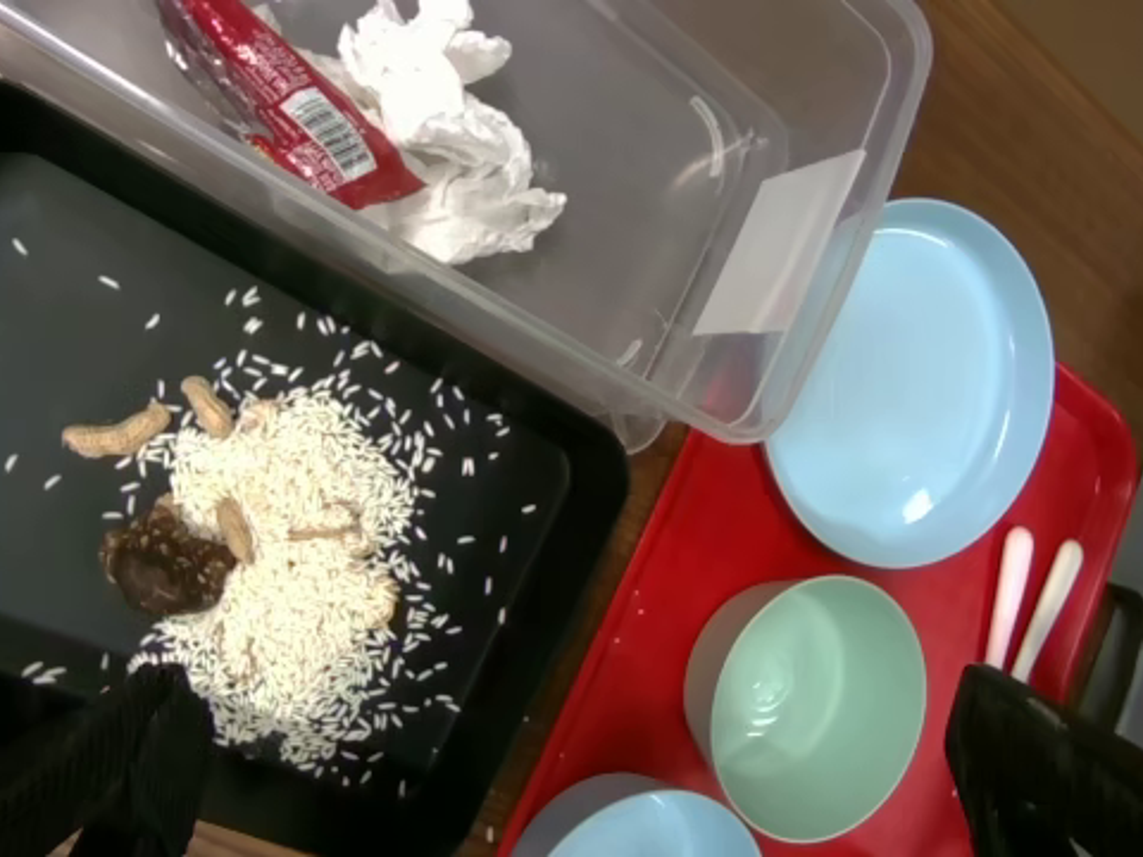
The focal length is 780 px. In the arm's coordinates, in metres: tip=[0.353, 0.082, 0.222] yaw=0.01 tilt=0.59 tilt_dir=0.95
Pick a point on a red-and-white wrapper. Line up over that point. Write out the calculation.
Red-and-white wrapper: pixel (289, 115)
Where the gripper would land: (366, 520)
Gap right in the picture ≈ -0.033 m
Gap up in the picture ≈ 0.135 m
Picture right, in the arm's axes = (cos(yaw), sin(yaw)) = (cos(0.01), sin(0.01)) = (1.000, 0.010)
Picture up, in the arm's axes = (-sin(yaw), cos(yaw)) = (-0.010, 1.000)
Move = gap right · picture right + gap up · picture up = -0.033 · (1.000, 0.010) + 0.135 · (-0.010, 1.000) = (-0.034, 0.135) m
Goal = tip + move = (0.353, 0.082) + (-0.034, 0.135) = (0.319, 0.217) m
Length of the move = √((-0.034)² + 0.135²) = 0.139 m
Already lined up (within 0.02 m)? 0.139 ≥ 0.02, so no
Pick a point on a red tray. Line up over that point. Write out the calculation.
Red tray: pixel (729, 543)
Where the gripper would land: (366, 520)
Gap right in the picture ≈ 0.173 m
Gap up in the picture ≈ -0.017 m
Picture right, in the arm's axes = (cos(yaw), sin(yaw)) = (cos(0.01), sin(0.01)) = (1.000, 0.010)
Picture up, in the arm's axes = (-sin(yaw), cos(yaw)) = (-0.010, 1.000)
Move = gap right · picture right + gap up · picture up = 0.173 · (1.000, 0.010) + (-0.017) · (-0.010, 1.000) = (0.173, -0.015) m
Goal = tip + move = (0.353, 0.082) + (0.173, -0.015) = (0.526, 0.067) m
Length of the move = √(0.173² + (-0.015)²) = 0.174 m
Already lined up (within 0.02 m)? 0.174 ≥ 0.02, so no
